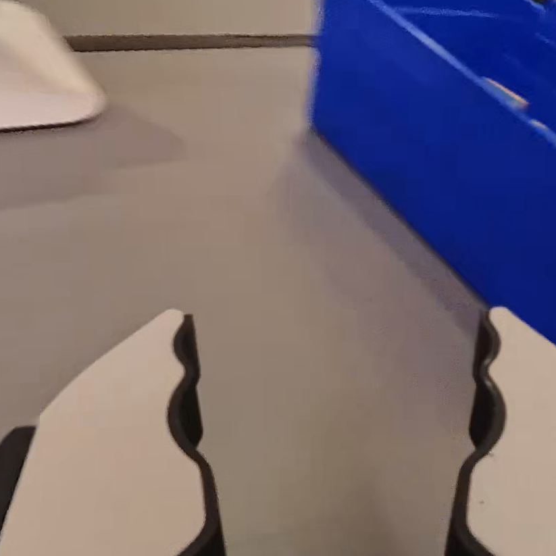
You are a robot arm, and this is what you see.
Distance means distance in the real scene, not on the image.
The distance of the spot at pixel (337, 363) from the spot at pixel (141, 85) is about 26.8 centimetres.
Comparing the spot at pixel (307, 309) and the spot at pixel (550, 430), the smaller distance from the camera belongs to the spot at pixel (550, 430).
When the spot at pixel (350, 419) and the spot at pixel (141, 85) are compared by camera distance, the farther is the spot at pixel (141, 85).
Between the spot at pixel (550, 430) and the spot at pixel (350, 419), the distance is 16.4 centimetres.
